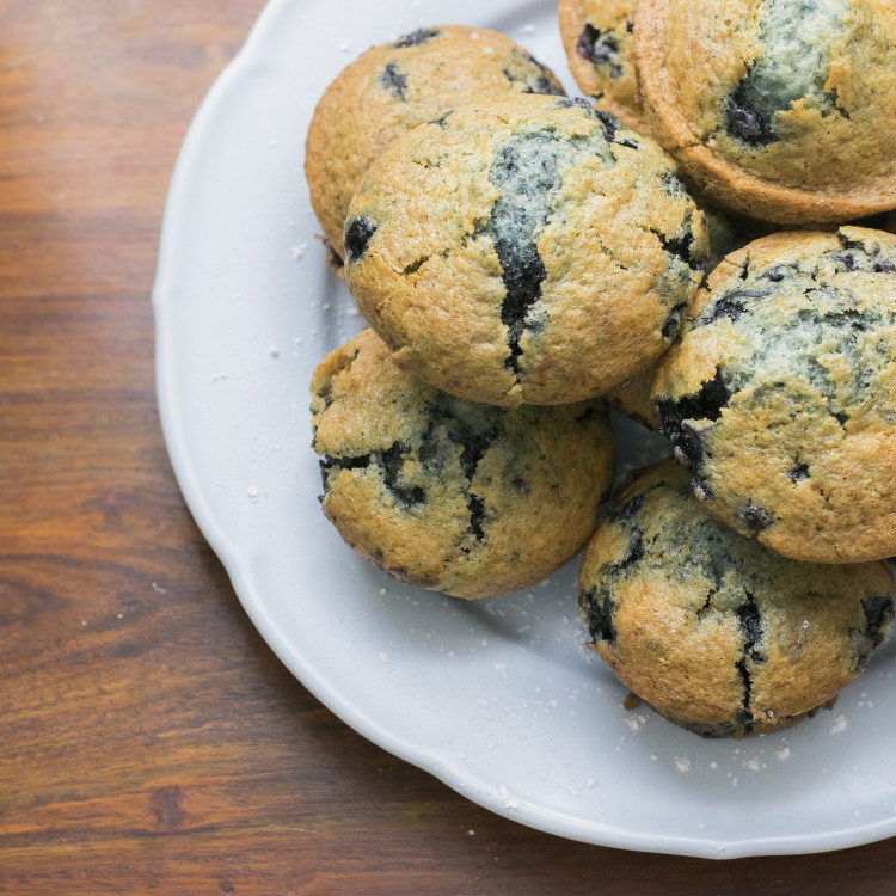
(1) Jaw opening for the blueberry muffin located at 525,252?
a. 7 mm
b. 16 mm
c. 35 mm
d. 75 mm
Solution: d
